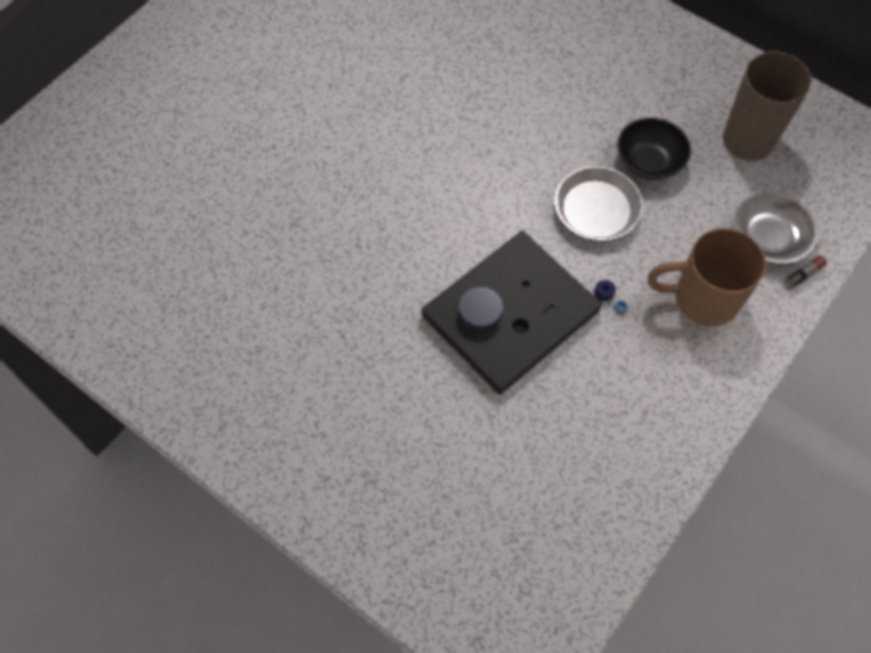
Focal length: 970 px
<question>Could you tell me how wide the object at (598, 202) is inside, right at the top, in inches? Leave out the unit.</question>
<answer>4</answer>
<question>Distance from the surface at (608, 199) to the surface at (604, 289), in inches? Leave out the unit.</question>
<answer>4</answer>
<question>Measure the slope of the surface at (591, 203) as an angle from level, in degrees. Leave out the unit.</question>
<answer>0</answer>
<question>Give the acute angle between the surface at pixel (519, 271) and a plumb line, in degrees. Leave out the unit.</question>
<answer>90</answer>
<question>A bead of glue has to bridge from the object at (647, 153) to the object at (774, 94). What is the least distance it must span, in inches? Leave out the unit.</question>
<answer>2</answer>
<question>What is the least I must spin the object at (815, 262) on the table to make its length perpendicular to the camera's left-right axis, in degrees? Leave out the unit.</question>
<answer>54</answer>
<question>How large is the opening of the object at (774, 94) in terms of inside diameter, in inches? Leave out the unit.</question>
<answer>3</answer>
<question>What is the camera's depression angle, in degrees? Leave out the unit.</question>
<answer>64</answer>
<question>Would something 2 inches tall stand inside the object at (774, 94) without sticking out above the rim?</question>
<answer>Yes</answer>
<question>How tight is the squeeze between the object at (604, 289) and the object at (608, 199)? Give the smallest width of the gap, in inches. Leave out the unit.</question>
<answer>2</answer>
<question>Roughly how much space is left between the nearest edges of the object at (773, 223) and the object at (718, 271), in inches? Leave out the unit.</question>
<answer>1</answer>
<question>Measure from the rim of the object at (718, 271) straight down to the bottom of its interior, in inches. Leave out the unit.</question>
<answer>3</answer>
